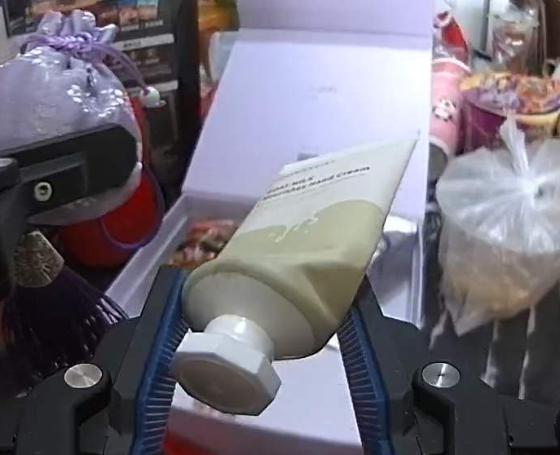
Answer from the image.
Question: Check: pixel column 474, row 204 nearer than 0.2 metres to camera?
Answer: No

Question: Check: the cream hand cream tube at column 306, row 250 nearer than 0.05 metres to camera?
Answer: No

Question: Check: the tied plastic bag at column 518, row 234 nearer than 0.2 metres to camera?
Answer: No

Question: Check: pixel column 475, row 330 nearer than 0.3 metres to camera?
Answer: No

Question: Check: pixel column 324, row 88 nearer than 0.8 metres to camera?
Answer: Yes

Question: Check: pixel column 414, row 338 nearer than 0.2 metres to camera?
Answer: Yes

